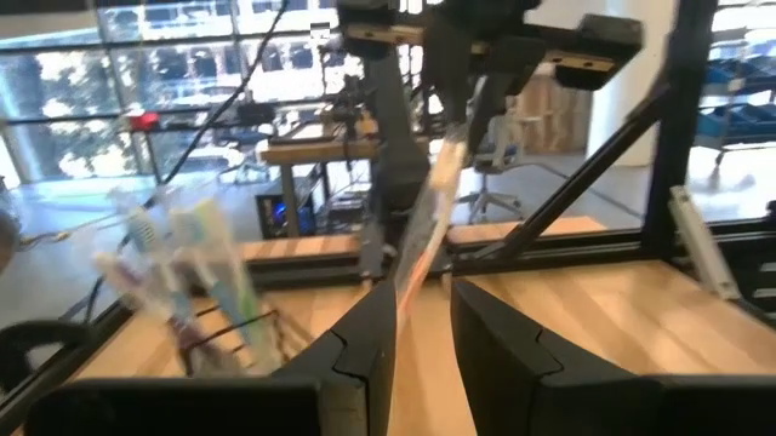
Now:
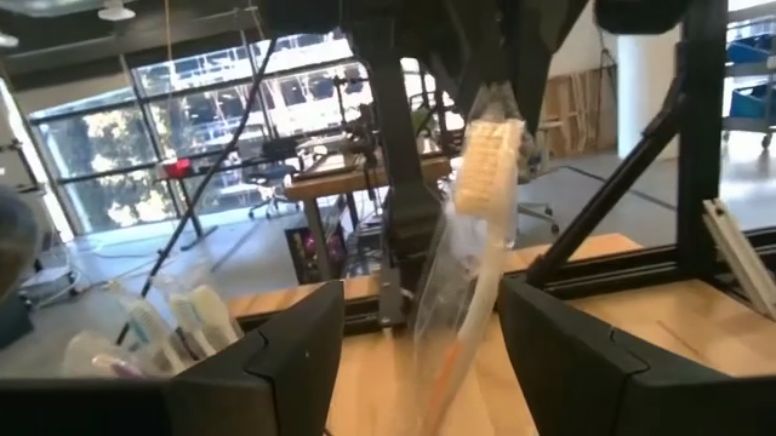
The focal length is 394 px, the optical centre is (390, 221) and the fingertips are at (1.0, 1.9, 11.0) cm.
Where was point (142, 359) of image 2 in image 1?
[141, 268]
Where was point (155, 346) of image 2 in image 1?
[152, 260]
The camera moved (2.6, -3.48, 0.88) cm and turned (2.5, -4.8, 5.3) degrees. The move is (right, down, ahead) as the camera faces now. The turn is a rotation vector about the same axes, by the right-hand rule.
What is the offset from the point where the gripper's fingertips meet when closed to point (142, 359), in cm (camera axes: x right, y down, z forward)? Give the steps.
In image 1: (141, 268)
Lens distortion: small
Corrected for the turn = (141, 268) rotated by (-2.5, 4.8, -5.3) degrees = (189, 303)
Disparity in y = 303 − 359 = -56 px
Pixels from centre = 303 − 221 = 82 px
Depth = (focal length × move down − pixels from centre × move ahead) / disparity = (394 × (-3.48) − 82 × 0.88) / (-56) = (-1371.12 − 72.16) / (-56) = -1443.28 / (-56) = 25.8 cm
Right of the camera ≈ -16.5 cm
Down from the camera ≈ 9.1 cm
Offset = (right, down, depth) − fingertips = (-16.5, 9.1, 25.8) − (1.0, 1.9, 11.0) = (-17.5, 7.2, 14.8) cm
Would the fingertips close on that exact spot? no
